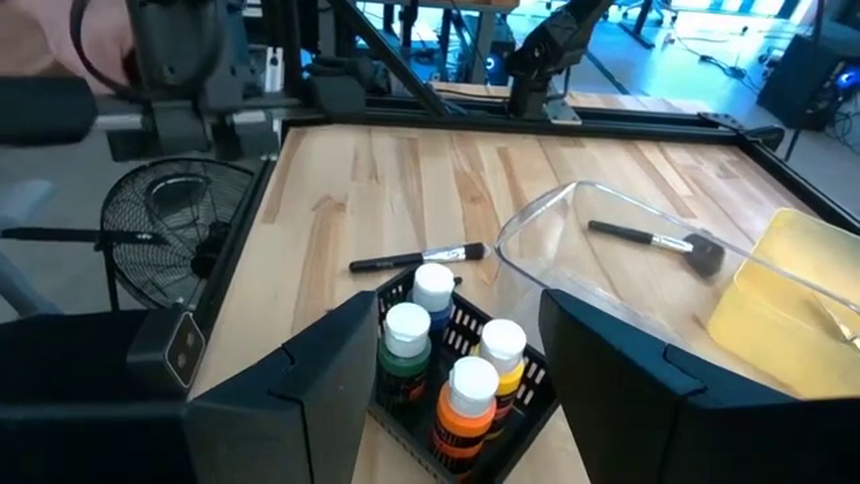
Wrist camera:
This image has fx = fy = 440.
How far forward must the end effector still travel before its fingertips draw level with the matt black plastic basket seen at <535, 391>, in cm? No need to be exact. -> 16 centimetres along the approach axis.
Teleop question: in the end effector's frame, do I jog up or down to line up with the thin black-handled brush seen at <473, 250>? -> For pointing at the thin black-handled brush seen at <473, 250>, the required vertical shift in the gripper's frame is down.
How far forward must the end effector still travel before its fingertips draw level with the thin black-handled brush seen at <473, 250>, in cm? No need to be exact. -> 33 centimetres along the approach axis.
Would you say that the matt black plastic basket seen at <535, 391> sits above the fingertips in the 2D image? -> No.
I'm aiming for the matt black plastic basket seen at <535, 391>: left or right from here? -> Hmm, right.
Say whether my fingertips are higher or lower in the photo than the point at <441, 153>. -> In the photo, the fingertips appear lower than the point at <441, 153>.
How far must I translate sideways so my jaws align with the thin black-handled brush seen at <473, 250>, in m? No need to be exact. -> For the thin black-handled brush seen at <473, 250>: 0.04 metres to the right.
